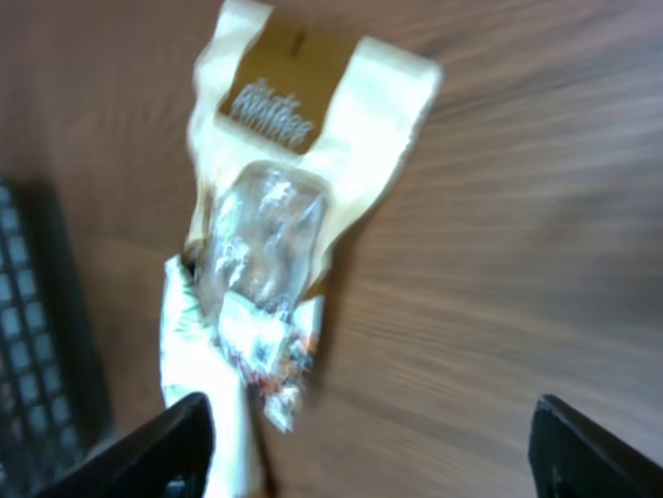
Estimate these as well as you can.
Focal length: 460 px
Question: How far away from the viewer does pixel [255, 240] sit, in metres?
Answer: Estimated at 0.268 metres.

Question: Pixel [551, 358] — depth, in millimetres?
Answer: 193 millimetres.

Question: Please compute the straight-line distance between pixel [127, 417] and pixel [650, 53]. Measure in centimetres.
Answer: Just about 59.4 centimetres.

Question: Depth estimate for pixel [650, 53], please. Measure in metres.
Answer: The camera is 0.148 metres from pixel [650, 53].

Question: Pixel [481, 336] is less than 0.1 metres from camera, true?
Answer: No

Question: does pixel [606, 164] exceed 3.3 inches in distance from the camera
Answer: Yes

